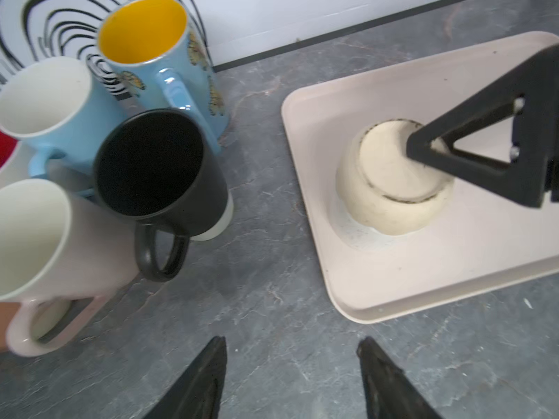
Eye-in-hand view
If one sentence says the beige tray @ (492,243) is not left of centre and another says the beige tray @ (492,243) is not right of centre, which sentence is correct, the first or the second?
The first
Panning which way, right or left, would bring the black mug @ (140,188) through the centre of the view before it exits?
Left
